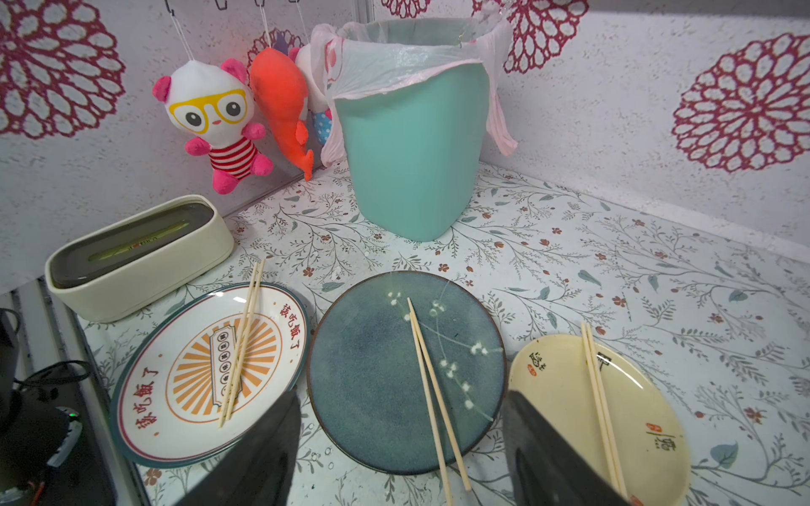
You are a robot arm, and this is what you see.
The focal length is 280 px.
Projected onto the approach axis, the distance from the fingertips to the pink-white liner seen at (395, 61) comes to 279 millimetres.
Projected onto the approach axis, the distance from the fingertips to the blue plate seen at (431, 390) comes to 143 millimetres.
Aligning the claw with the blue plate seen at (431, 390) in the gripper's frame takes 30 millimetres to the right and 172 millimetres down.
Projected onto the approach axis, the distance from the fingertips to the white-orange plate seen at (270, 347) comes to 195 millimetres.
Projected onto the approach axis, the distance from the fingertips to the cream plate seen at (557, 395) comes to 140 millimetres.
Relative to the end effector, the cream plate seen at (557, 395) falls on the right.
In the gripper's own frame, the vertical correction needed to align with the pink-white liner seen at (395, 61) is 118 millimetres up.
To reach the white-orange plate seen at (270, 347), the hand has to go left.
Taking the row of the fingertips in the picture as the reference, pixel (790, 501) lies below it.
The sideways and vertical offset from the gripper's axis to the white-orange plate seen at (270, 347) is 163 millimetres to the left and 168 millimetres down.
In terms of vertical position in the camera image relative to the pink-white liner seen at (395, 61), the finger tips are further down.
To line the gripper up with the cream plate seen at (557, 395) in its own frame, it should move 162 millimetres to the right and 174 millimetres down.
